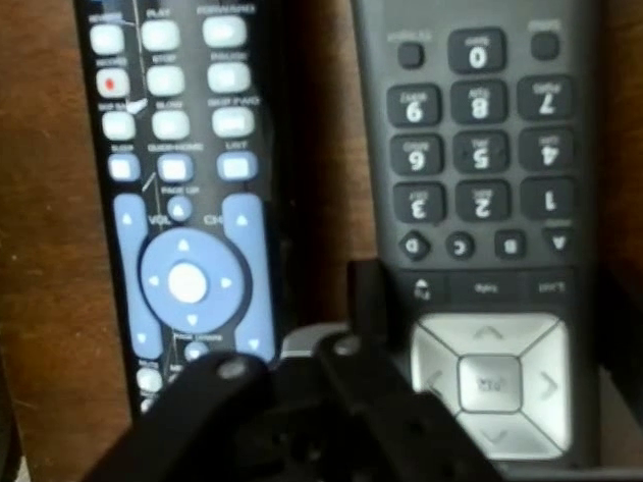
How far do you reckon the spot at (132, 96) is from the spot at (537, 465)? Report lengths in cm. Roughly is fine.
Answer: 12
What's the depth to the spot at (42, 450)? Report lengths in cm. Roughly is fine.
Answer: 25
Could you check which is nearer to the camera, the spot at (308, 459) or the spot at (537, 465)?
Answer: spot at (308, 459)
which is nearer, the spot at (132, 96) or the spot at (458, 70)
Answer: spot at (458, 70)
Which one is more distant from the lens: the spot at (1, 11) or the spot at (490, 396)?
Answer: spot at (1, 11)
